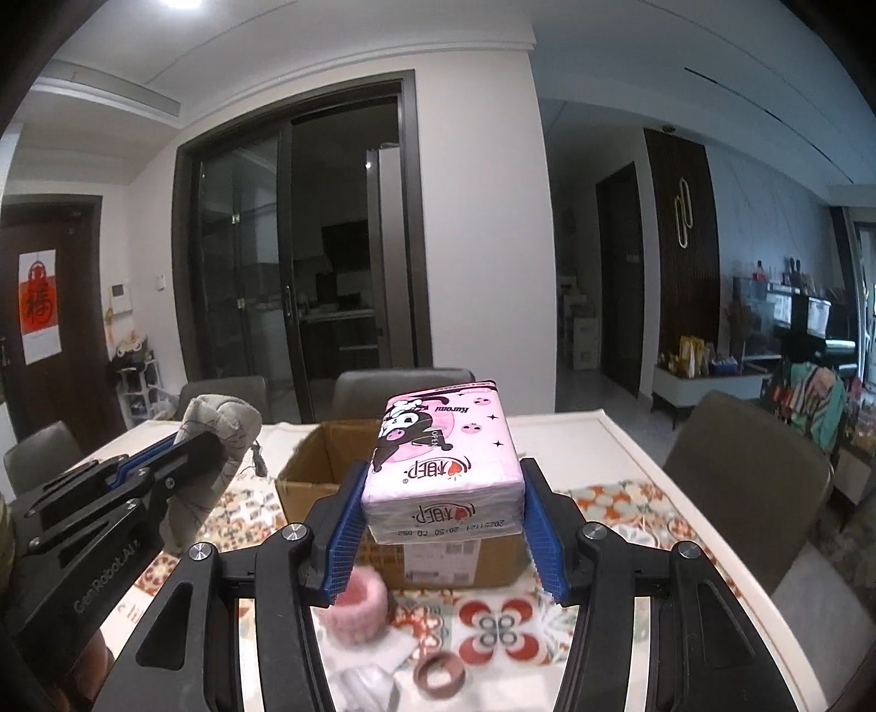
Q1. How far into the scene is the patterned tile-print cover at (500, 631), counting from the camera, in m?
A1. About 0.258 m.

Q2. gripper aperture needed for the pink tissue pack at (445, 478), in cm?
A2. About 5.0 cm.

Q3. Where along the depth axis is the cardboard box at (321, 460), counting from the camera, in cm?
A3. About 40.0 cm.

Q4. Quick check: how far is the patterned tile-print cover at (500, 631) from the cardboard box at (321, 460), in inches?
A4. About 11.5 in.

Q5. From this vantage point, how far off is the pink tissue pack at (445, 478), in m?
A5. About 0.102 m.

